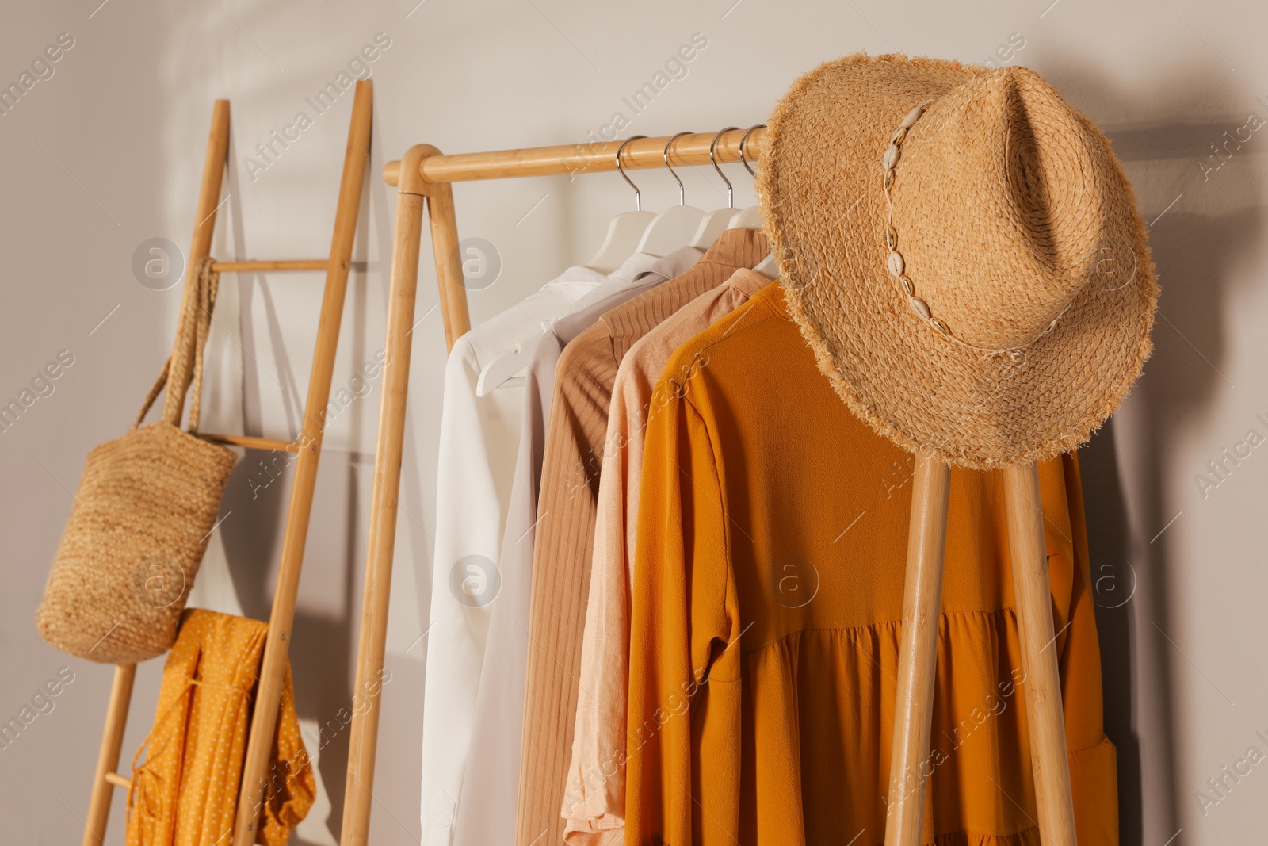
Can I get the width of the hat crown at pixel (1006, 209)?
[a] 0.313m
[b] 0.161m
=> b
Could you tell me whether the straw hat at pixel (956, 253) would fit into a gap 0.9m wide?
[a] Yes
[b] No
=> a
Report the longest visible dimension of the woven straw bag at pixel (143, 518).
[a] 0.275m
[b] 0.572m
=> b
